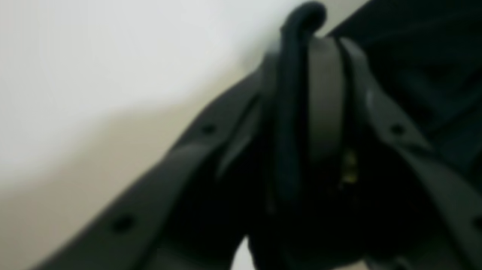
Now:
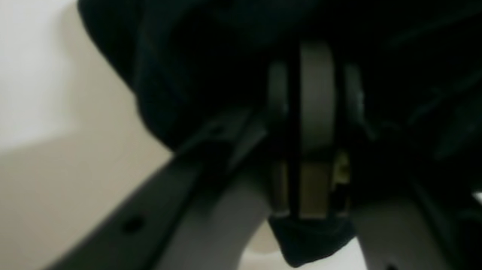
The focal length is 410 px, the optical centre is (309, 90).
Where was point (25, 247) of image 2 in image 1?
[104, 148]
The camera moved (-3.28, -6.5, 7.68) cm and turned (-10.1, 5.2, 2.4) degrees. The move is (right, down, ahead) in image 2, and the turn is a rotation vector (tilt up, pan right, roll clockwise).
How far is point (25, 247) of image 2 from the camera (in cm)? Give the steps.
In image 1: (104, 148)
Lens distortion: small
Without the rotation = (104, 148) rotated by (10.1, -5.2, -2.4) degrees = (59, 86)
Shift in y = 86 - 247 = -161 px
Pixels from centre = 86 - 90 = -4 px
Depth = (focal length · move down - pixels from centre · move ahead) / shift = (410 · (-6.5) - (-4) · 7.68) / (-161) = (-2665 - (-30.72)) / (-161) = -2634.28 / (-161) = 16.4 cm
